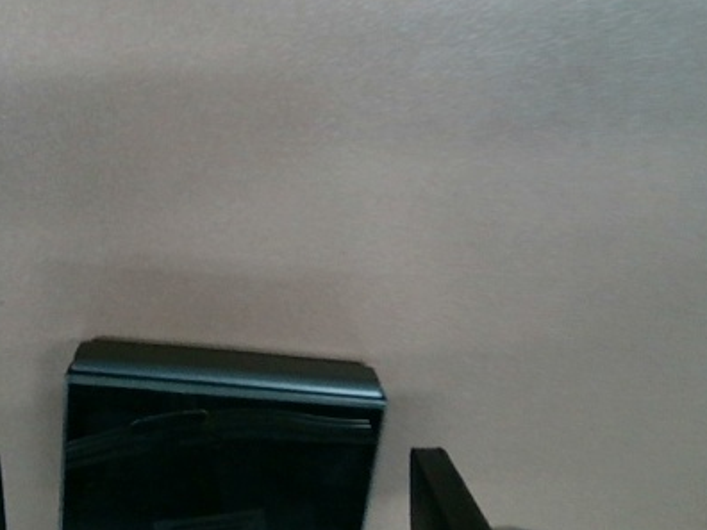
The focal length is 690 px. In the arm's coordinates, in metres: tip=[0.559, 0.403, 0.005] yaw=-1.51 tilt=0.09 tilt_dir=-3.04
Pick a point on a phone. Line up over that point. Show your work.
Phone: pixel (218, 513)
Where the gripper would land: (206, 462)
Error right in the picture ≈ 0.002 m
Error up in the picture ≈ -0.009 m
Picture right, in the arm's axes = (cos(yaw), sin(yaw)) = (cos(-1.51), sin(-1.51)) = (0.061, -0.998)
Picture up, in the arm's axes = (-sin(yaw), cos(yaw)) = (0.998, 0.061)
Move = error right · picture right + error up · picture up = 0.002 · (0.061, -0.998) + (-0.009) · (0.998, 0.061) = (-0.009, -0.003) m
Target = tip + move = (0.559, 0.403) + (-0.009, -0.003) = (0.550, 0.400) m
Distance to move = √((-0.009)² + (-0.003)²) = 0.009 m
Lined up already (within 0.02 m)? 0.009 < 0.02, so yes
